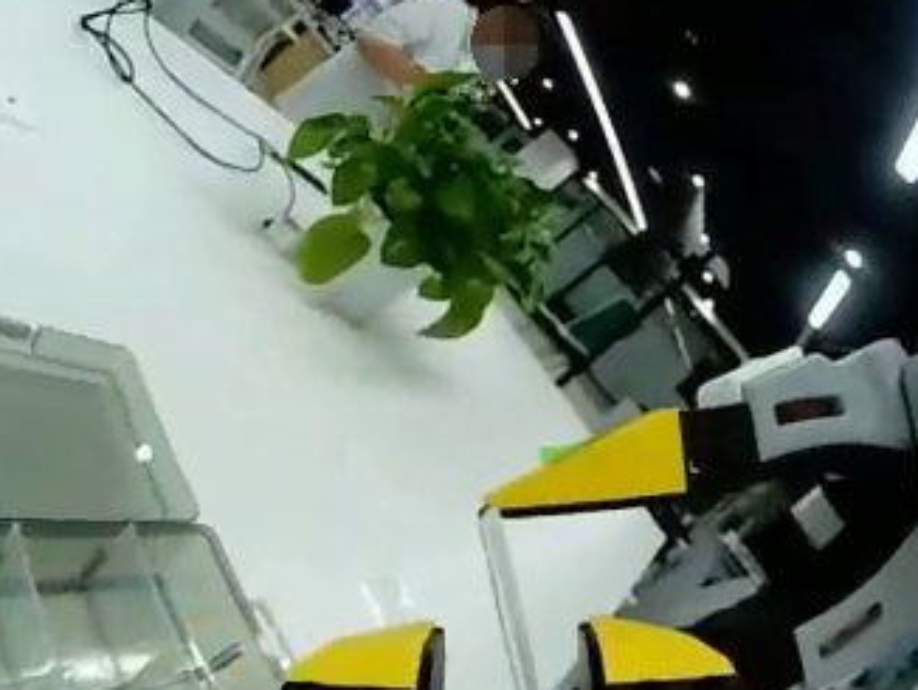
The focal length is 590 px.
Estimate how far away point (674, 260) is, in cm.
223.1
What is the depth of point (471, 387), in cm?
100.1
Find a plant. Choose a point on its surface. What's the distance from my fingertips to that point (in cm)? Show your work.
Where the fingertips would meet: at (522, 641), depth: about 11.6 cm
Plant: at (451, 204), depth: about 61.7 cm
Ahead = object depth - fingertip depth = 61.7 - 11.6 = 50.1 cm
Right of the fingertips: about -6.0 cm
Down from the fingertips: about -22.8 cm
Total distance = sqrt(ahead^2 + right^2 + down^2) = sqrt(50.1^2 + (-6.0)^2 + (-22.8)^2) = 55.4 cm
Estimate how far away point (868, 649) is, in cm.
13.0
